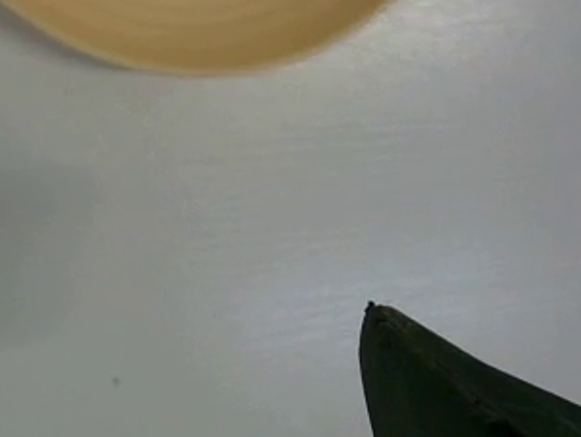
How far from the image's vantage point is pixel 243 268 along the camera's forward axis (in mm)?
294

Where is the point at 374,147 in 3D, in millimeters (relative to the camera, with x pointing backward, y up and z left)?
(-301, 28, -32)

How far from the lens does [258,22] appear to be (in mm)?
260

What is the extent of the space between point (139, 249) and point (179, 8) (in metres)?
0.09

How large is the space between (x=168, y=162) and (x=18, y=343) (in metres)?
0.09

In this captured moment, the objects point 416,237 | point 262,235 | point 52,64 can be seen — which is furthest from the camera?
point 416,237

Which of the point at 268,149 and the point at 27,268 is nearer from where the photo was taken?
the point at 27,268

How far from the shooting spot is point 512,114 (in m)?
0.32

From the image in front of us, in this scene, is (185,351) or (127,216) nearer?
(127,216)

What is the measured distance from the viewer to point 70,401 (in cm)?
28.3

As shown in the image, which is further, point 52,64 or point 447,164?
point 447,164

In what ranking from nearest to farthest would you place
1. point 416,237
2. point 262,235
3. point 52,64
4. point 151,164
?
point 52,64
point 151,164
point 262,235
point 416,237

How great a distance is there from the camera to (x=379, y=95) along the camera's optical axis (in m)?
0.30

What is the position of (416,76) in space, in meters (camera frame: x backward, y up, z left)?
(-0.299, 0.055, -0.048)

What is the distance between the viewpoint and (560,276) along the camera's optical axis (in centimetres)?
34.9

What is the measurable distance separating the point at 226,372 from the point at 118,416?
46 mm

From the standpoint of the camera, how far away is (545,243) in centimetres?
34.1

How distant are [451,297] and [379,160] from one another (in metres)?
0.07

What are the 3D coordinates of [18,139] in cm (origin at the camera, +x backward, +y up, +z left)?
(-25.2, 2.7, 9.4)

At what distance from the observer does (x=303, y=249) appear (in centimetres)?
30.1

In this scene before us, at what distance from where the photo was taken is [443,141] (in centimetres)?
31.1

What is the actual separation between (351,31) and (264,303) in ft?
0.36

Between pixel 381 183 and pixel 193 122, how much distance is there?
0.266ft
